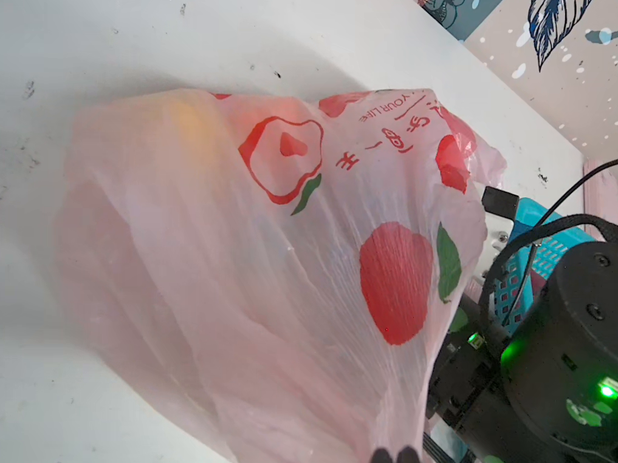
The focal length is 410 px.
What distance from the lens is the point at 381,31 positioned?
1.634 ft

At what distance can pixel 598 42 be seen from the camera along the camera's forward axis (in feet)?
1.874

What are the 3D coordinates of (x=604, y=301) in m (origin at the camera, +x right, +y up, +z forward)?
(0.102, -0.023, 0.124)

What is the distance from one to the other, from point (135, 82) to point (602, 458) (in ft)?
1.128

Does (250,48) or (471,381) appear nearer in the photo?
(471,381)

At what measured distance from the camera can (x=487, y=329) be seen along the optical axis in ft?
0.626

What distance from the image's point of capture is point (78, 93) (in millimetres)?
296

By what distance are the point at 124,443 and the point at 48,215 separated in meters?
0.126

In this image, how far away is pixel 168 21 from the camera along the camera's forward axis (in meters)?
0.347

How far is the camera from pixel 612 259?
5.41 inches

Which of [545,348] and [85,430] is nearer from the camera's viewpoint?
[545,348]

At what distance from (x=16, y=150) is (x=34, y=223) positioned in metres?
0.041

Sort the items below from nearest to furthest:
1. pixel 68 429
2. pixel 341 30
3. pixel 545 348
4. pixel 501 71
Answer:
pixel 545 348, pixel 68 429, pixel 341 30, pixel 501 71

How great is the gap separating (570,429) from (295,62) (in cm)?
36.4

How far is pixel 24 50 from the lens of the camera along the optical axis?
0.289m

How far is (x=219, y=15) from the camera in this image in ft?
1.232

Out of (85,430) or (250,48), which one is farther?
(250,48)

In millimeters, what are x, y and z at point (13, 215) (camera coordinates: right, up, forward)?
(-153, 8, 257)

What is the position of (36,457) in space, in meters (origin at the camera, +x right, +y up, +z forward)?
(-0.126, -0.102, 0.227)

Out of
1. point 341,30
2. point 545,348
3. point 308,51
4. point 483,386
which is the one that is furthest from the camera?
point 341,30

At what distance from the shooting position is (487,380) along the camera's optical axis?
7.17 inches

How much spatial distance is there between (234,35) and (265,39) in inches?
1.20

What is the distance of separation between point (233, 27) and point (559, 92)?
580 mm
